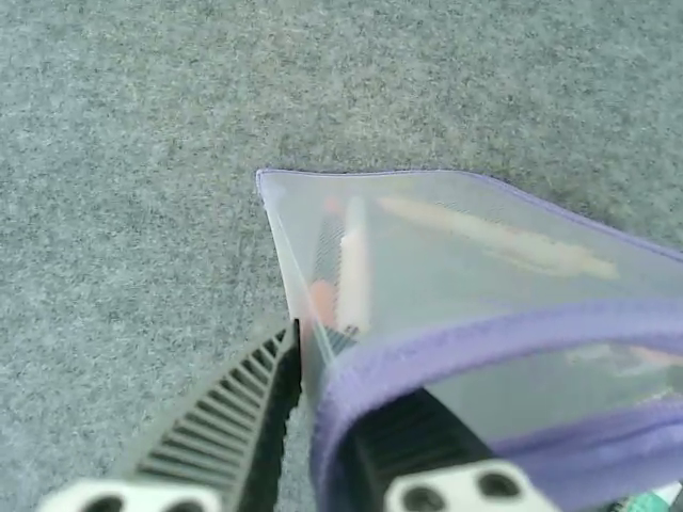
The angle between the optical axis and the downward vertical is 11°.
